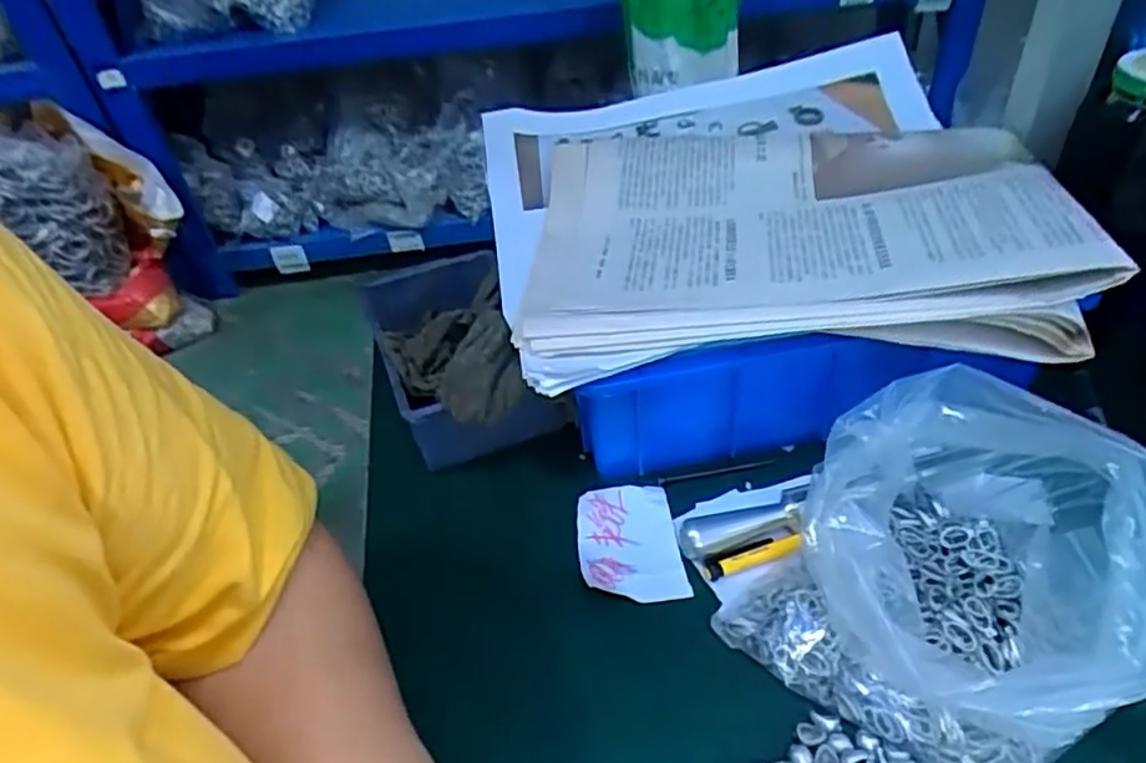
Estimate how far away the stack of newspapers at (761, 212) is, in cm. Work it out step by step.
Opposite edges: (501, 306), (1135, 265)
Actual size ≈ 38.2 cm
Size in pixels = √((1135 − 501)² + (306 − 265)²) = 635 px
Focal length ≈ 740 px
Distance from the camera = focal length × actual size / size in pixels = 740 × 38.2 / 635 = 44.5 cm
